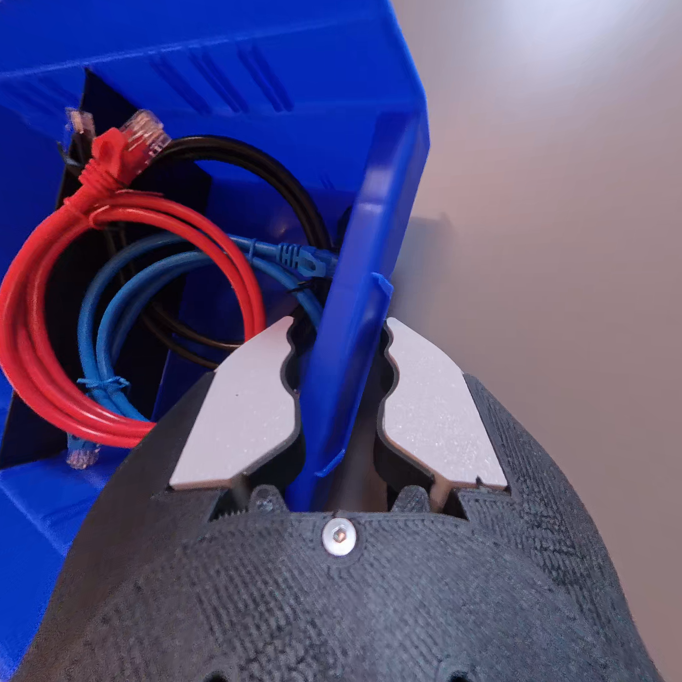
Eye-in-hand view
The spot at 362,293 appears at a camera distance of 10.3 cm.
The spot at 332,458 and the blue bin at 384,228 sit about 9.1 cm from each other.
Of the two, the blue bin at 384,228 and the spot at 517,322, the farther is the spot at 517,322.
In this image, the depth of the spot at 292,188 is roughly 13.0 cm.
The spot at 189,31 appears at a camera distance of 9.8 cm.
